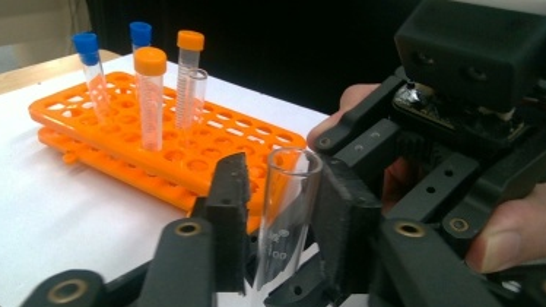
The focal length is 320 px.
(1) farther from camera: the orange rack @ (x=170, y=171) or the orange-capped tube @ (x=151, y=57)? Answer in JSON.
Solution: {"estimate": "orange rack"}
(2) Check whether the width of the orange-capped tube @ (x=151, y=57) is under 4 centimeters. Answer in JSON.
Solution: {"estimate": true}
